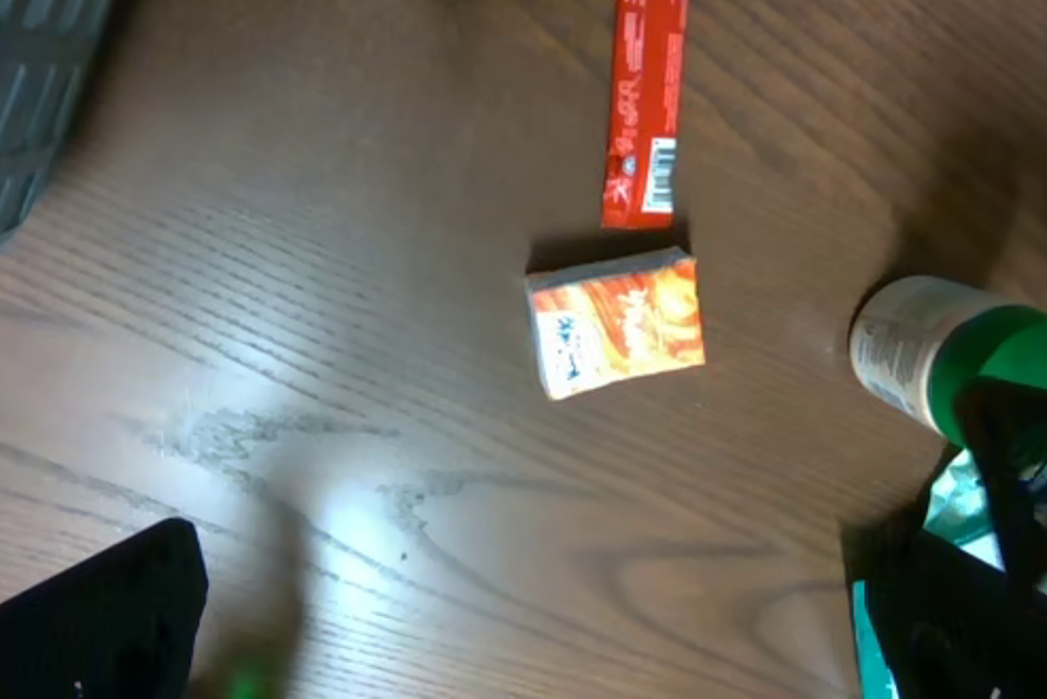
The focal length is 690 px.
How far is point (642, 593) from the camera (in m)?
0.38
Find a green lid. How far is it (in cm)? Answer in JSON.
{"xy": [1022, 347], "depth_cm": 27.3}
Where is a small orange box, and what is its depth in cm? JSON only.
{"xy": [616, 309], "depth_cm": 29.5}
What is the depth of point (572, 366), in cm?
30.0
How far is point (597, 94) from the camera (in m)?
0.30
